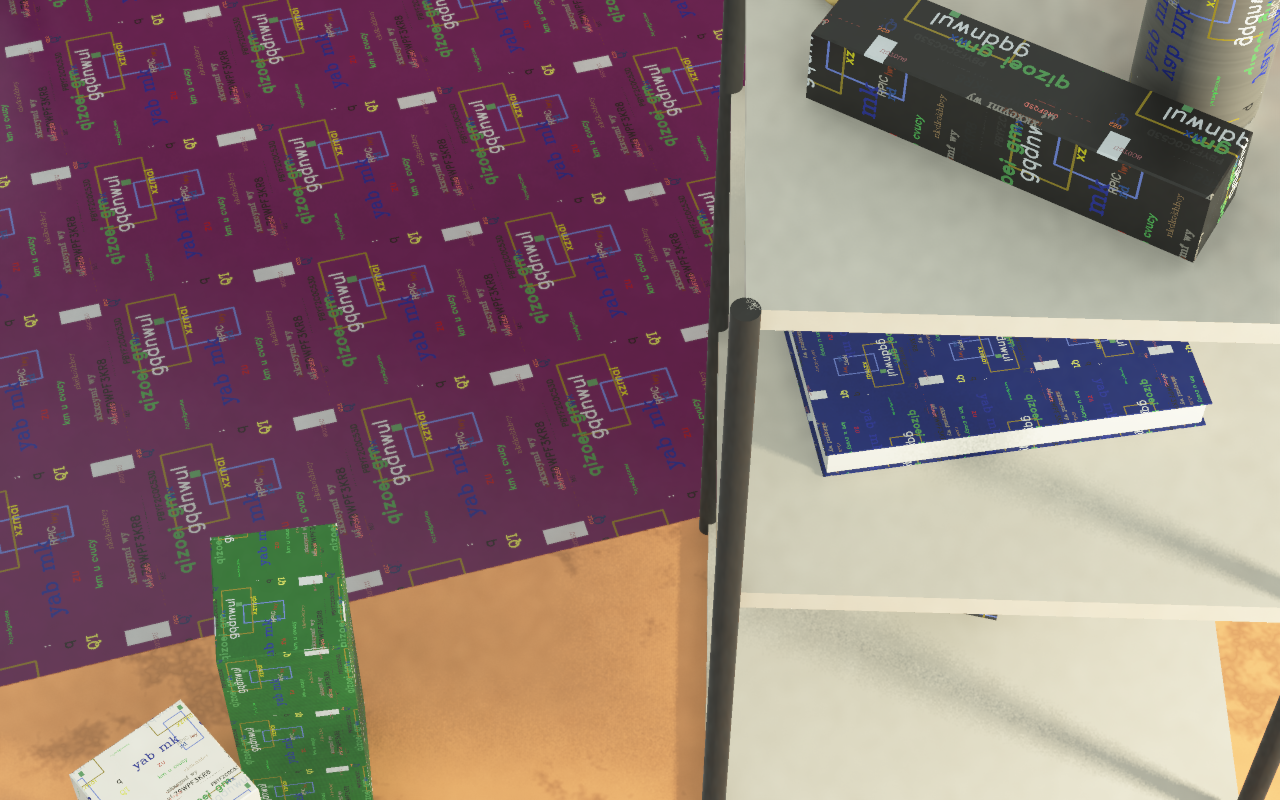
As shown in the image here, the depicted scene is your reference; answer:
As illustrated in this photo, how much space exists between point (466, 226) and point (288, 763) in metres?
1.321

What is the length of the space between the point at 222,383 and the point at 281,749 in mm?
1181

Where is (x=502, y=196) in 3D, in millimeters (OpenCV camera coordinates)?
(-149, -220, 2691)

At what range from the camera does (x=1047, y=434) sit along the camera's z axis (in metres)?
1.139

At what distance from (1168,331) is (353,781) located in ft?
2.146

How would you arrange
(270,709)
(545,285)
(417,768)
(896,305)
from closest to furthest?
(896,305), (270,709), (417,768), (545,285)

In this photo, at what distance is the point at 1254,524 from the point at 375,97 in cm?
180.2

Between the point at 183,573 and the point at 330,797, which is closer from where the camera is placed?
the point at 330,797

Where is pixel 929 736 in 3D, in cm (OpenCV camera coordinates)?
(14.8, 17.2, 127.2)

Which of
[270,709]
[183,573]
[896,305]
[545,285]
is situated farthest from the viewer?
[545,285]

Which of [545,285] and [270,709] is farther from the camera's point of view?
[545,285]

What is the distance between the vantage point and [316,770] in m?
1.412

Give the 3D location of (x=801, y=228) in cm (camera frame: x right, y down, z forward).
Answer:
(6.3, -6.7, 96.7)

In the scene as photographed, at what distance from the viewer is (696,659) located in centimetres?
154.0

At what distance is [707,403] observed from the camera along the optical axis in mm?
1492

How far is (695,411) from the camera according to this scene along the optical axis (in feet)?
8.242

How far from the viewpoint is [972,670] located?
4.254 feet

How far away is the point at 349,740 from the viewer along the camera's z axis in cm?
139.2

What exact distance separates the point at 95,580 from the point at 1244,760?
4.103 feet

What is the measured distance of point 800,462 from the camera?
1138 mm

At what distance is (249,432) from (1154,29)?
1644mm

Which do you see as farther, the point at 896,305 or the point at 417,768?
the point at 417,768

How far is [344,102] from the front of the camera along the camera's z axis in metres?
2.776
